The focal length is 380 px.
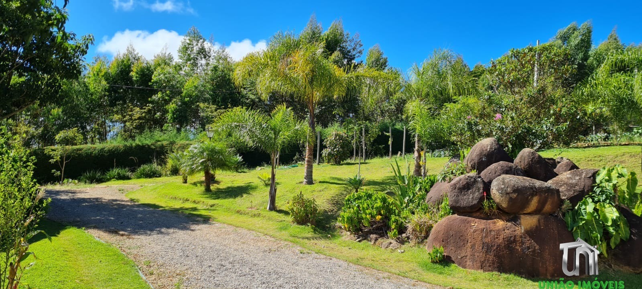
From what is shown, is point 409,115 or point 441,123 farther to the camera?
point 409,115

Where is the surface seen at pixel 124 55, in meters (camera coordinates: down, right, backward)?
(-7.01, -15.49, -29.59)

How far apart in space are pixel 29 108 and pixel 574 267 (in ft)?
59.7

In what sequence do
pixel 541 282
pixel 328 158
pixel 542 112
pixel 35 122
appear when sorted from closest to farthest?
1. pixel 541 282
2. pixel 542 112
3. pixel 328 158
4. pixel 35 122

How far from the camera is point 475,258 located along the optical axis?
6371 mm

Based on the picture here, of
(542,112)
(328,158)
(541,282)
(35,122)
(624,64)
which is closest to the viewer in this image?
(541,282)

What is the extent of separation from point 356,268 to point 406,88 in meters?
7.96

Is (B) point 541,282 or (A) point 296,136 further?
(A) point 296,136

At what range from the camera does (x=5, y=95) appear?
9695mm

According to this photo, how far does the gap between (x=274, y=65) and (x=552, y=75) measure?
8342 mm

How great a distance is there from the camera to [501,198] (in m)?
6.39

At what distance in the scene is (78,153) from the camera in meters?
19.8

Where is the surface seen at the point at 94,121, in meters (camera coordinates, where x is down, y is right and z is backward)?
(-1.71, -16.57, -27.41)

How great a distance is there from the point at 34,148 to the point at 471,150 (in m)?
20.6

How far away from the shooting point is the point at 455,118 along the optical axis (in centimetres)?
1094

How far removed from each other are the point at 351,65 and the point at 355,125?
13.6 ft

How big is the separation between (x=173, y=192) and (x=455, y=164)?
1044 centimetres

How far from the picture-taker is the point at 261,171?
58.3 feet

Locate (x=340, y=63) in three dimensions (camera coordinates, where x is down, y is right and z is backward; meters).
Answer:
(-5.83, 1.37, -26.92)

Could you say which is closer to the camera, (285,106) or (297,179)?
(285,106)

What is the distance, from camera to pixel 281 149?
1161 cm

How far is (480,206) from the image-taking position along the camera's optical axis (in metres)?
6.71

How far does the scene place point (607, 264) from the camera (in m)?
6.12
